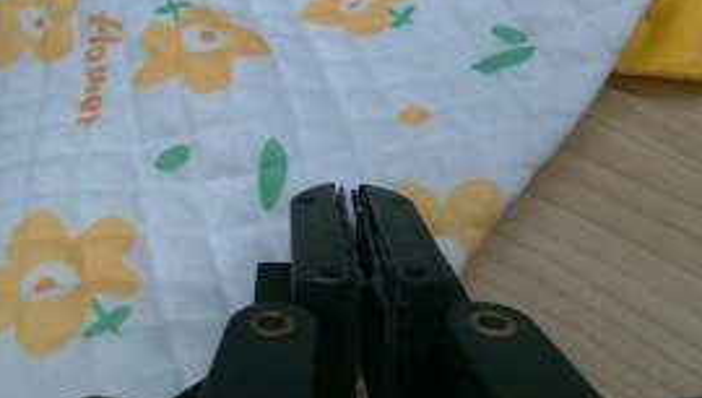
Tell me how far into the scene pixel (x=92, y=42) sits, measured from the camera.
11.7 cm, roughly.

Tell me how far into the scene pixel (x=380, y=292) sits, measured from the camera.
7.6 cm, roughly.

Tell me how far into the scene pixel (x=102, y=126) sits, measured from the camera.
10.1 cm, roughly.

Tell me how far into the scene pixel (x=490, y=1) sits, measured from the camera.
12.6 cm, roughly.

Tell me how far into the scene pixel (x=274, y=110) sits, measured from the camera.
10.3 cm, roughly.

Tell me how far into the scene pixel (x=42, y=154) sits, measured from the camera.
9.8 cm, roughly.

